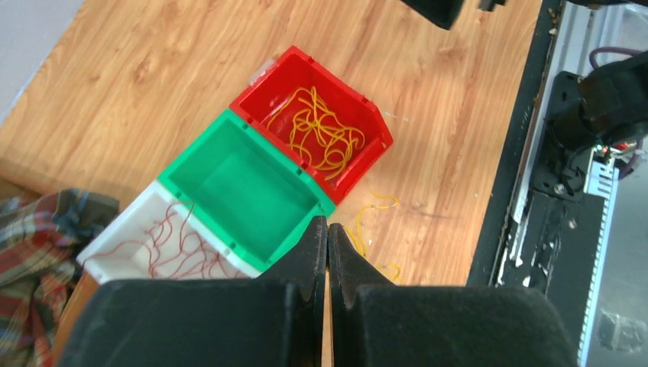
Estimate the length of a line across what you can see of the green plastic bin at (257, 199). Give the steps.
Real size ≈ 11.9 cm
Edge pixels: (211, 230), (283, 155)
Apparent size = √((283 − 211)² + (230 − 155)²) = 104 px
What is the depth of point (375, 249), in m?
0.446
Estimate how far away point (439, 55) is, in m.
0.515
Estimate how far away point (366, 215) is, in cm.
45.6
